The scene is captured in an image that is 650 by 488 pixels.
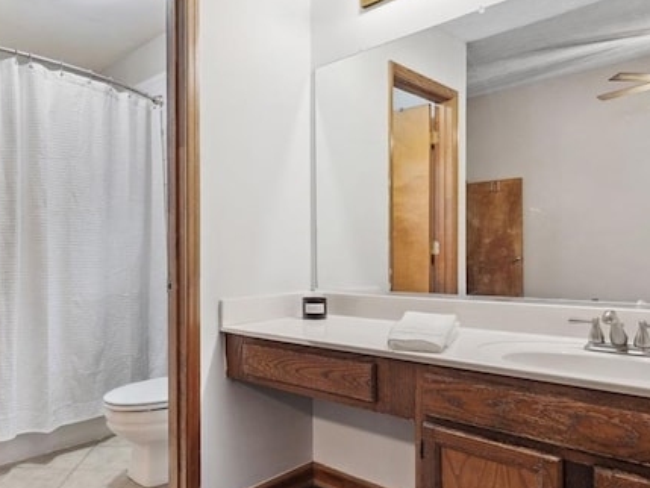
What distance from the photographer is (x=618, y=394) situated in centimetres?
106

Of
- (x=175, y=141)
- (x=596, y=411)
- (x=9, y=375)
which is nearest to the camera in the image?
(x=596, y=411)

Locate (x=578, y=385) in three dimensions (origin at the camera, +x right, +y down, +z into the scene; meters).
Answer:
(0.54, 0.30, 1.10)

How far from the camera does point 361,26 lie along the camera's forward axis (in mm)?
2165

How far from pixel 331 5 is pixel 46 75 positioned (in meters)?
1.44

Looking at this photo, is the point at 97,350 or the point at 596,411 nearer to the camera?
the point at 596,411

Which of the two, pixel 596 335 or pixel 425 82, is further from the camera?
pixel 425 82

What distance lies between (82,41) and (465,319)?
111 inches

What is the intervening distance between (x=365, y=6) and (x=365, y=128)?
1.64ft

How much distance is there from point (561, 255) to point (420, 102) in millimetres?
788

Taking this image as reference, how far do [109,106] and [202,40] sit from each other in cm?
112

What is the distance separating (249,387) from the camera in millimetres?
2065

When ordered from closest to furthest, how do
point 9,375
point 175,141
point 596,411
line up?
point 596,411
point 175,141
point 9,375

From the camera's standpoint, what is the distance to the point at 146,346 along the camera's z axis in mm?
2917

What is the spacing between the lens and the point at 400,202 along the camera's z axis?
2.10 metres

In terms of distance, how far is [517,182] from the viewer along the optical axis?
5.74ft

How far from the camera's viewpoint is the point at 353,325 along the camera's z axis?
1959mm

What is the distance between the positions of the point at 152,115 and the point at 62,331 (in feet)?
4.29

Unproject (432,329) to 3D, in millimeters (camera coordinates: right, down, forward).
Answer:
(303, 241, 1438)

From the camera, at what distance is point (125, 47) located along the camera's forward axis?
3188mm

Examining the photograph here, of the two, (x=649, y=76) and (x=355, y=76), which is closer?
(x=649, y=76)

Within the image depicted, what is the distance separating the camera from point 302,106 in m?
2.30

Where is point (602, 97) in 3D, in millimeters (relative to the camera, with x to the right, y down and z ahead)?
(847, -447, 1560)
